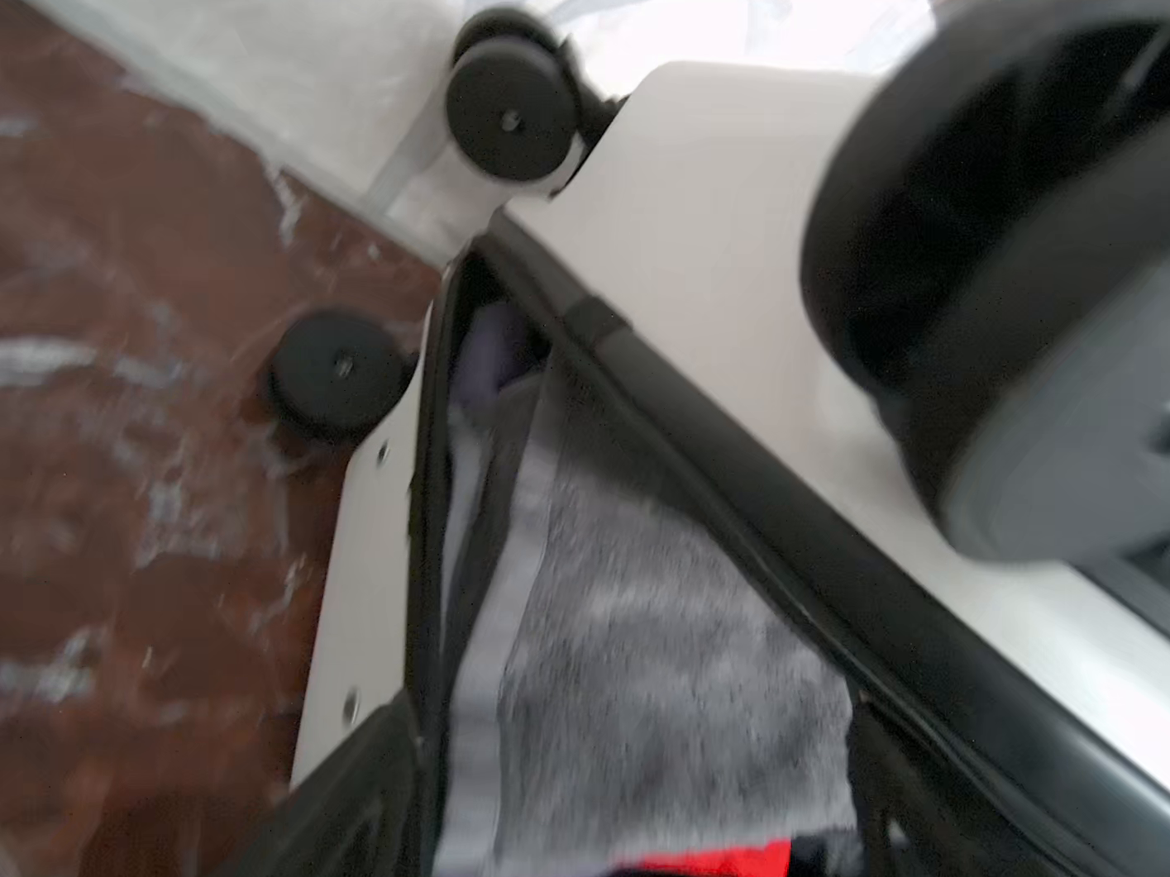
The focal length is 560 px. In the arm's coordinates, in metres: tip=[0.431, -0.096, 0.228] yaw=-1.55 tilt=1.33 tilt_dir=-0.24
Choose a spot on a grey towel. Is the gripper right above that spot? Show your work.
Grey towel: at (651, 717)
Spot straight below the gripper: (187, 867)
Offset right in the image ≈ 0.120 m
Offset up in the image ≈ 0.049 m
Image right, in the arm's axes = (cos(yaw), sin(yaw)) = (cos(-1.55), sin(-1.55)) = (0.021, -1.000)
Image up, in the arm's axes = (-sin(yaw), cos(yaw)) = (1.000, 0.021)
Move = offset right × image right + offset up × image up = 0.120 × (0.021, -1.000) + 0.049 × (1.000, 0.021) = (0.052, -0.119) m
Target = tip + move = (0.431, -0.096) + (0.052, -0.119) = (0.483, -0.215) m
Distance to move = √(0.052² + (-0.119)²) = 0.130 m
Lined up (within 0.02 m)? 0.130 ≥ 0.02, so no
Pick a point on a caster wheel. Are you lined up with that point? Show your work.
Caster wheel: at (336, 369)
Spot straight below the gripper: (187, 867)
Offset right in the image ≈ -0.036 m (measured in the arm's xy plane; from this camera angle, the point appears right of the landing spot)
Offset up in the image ≈ 0.179 m
Image right, in the arm's axes = (cos(yaw), sin(yaw)) = (cos(-1.55), sin(-1.55)) = (0.021, -1.000)
Image up, in the arm's axes = (-sin(yaw), cos(yaw)) = (1.000, 0.021)
Move = offset right × image right + offset up × image up = -0.036 × (0.021, -1.000) + 0.179 × (1.000, 0.021) = (0.178, 0.040) m
Target = tip + move = (0.431, -0.096) + (0.178, 0.040) = (0.609, -0.056) m
Distance to move = √(0.178² + 0.040²) = 0.182 m
Lined up (within 0.02 m)? 0.182 ≥ 0.02, so no
